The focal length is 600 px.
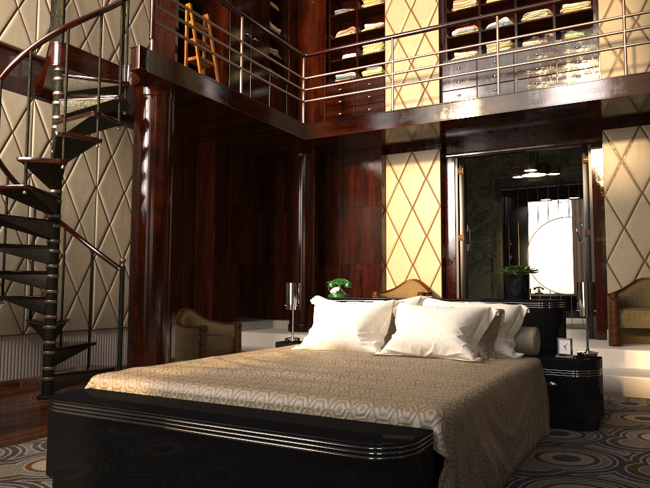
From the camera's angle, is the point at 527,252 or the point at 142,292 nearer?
the point at 142,292

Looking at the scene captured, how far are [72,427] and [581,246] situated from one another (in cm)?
645

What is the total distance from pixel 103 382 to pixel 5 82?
311 cm

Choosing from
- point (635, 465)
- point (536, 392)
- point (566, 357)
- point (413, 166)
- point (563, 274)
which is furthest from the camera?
point (563, 274)

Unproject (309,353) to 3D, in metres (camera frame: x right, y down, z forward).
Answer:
(-0.08, 0.55, 3.01)

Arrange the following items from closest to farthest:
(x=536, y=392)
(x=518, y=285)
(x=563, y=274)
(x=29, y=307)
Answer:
1. (x=536, y=392)
2. (x=518, y=285)
3. (x=29, y=307)
4. (x=563, y=274)

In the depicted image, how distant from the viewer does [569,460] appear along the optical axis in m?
2.50

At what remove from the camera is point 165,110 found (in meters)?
4.40

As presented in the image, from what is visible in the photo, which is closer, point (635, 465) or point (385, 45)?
point (635, 465)

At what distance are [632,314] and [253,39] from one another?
447 cm

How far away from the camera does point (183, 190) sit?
5895mm

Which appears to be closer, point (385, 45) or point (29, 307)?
point (29, 307)

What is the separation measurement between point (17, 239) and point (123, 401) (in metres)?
2.83

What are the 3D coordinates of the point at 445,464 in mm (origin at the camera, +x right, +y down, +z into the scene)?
(331, 601, 1629)

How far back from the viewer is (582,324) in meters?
6.93

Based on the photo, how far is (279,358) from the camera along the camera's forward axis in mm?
2886

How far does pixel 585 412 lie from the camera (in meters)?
2.99

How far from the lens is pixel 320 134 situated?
231 inches

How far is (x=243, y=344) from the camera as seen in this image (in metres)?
6.14

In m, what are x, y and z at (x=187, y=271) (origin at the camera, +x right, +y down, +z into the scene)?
(-1.36, 0.27, 5.91)

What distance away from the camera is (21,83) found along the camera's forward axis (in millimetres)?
4528

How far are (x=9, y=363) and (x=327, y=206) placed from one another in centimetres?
344

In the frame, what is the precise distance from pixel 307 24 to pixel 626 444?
5713 mm
